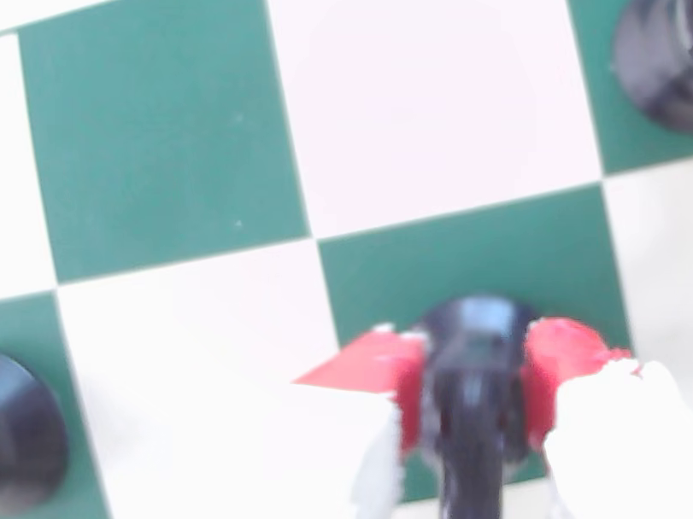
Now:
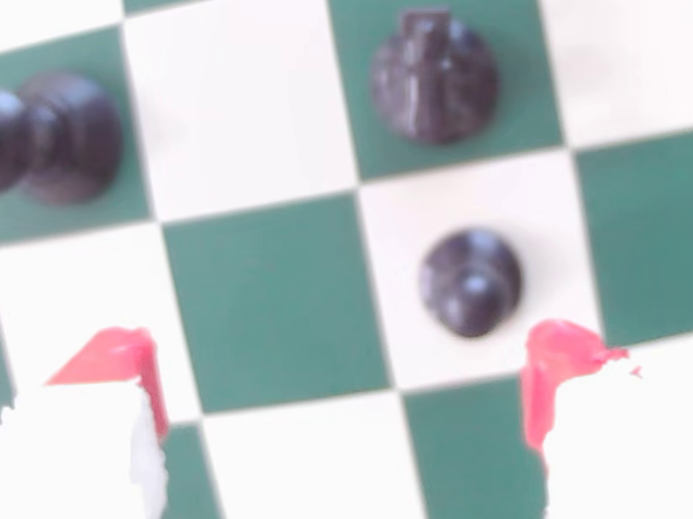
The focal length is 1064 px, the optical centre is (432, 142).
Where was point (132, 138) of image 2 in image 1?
[79, 436]
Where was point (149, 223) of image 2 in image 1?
out of view
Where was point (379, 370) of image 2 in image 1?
out of view
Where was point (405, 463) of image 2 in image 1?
out of view
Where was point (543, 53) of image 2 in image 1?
[622, 336]
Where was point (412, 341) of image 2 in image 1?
out of view
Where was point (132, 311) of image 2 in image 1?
out of view
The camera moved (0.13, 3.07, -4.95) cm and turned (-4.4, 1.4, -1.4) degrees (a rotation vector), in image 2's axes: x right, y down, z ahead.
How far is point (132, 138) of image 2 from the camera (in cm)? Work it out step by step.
In image 1: (79, 436)
Lens distortion: too large to triangulate
Estimated depth ≈ 18.6 cm
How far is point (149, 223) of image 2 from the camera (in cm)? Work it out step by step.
In image 1: out of view, so can't triangulate
Estimated depth ≈ 18.6 cm
